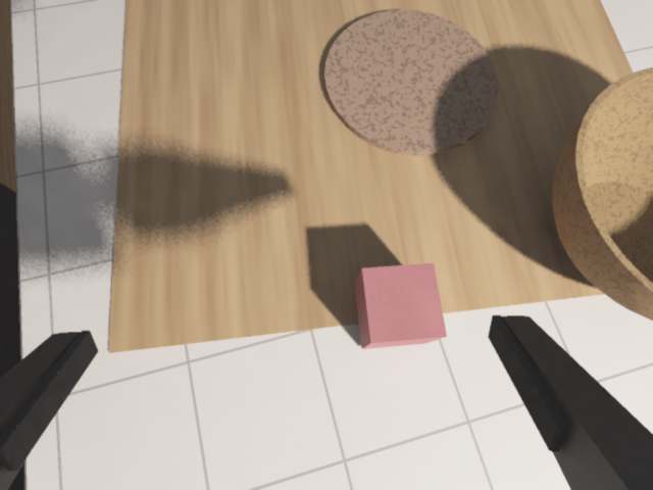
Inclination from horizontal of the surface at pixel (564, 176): 81 deg
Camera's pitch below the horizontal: 71 deg
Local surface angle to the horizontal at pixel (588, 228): 86 deg
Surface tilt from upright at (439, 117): 90 deg
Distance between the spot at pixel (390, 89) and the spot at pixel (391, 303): 12.2 centimetres
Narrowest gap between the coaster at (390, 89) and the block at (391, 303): 6.5 centimetres
